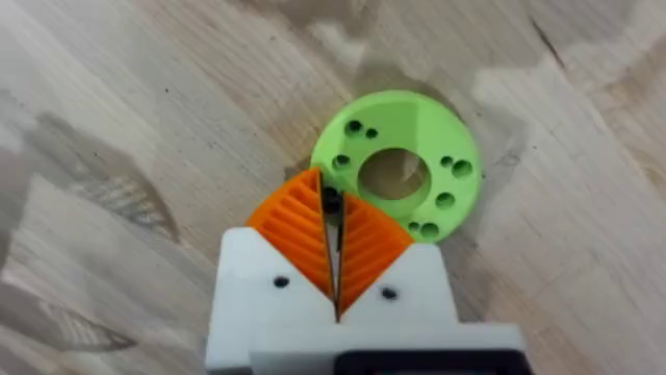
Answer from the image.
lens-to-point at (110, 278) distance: 10.0 in.
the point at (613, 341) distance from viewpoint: 9.6 in.
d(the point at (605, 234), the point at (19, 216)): 14.1 in.
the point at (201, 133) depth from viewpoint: 8.5 in.
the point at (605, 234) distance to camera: 8.6 in.
